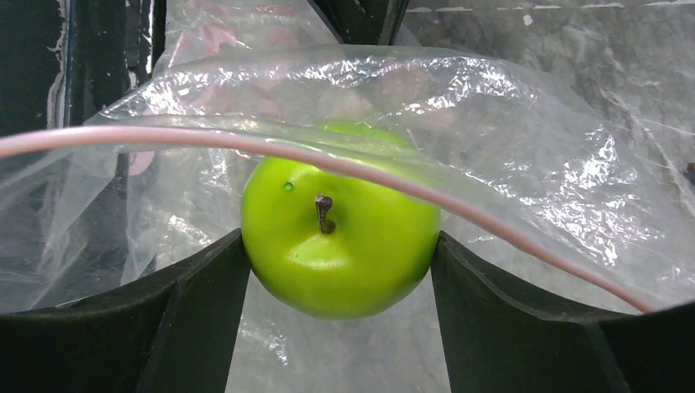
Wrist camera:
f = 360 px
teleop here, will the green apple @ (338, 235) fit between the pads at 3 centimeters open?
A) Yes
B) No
B
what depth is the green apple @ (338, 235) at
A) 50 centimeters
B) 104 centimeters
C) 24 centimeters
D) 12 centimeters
D
